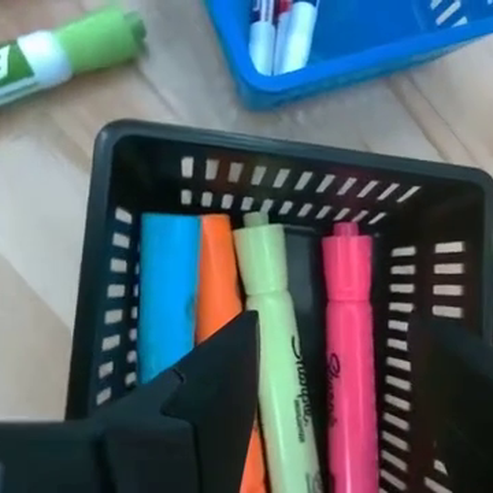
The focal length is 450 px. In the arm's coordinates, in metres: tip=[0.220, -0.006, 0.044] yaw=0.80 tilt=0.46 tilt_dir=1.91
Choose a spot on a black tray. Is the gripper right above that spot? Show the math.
Black tray: pixel (112, 163)
Spot straight below the gripper: (295, 309)
Gap right in the picture ~ -0.055 m
Gap up in the picture ~ 0.040 m
Picture right, in the arm's axes = (cos(yaw), sin(yaw)) = (cos(0.80), sin(0.80)) = (0.697, 0.717)
Picture up, in the arm's axes = (-sin(yaw), cos(yaw)) = (-0.717, 0.697)
Move = gap right * picture right + gap up * picture up = -0.055 * (0.697, 0.717) + 0.040 * (-0.717, 0.697) = (-0.067, -0.012) m
New position = tip + move = (0.220, -0.006) + (-0.067, -0.012) = (0.153, -0.018) m
Distance to move = sqrt((-0.067)**2 + (-0.012)**2) = 0.068 m
Lined up (within 0.02 m)? 0.068 >= 0.02, so no
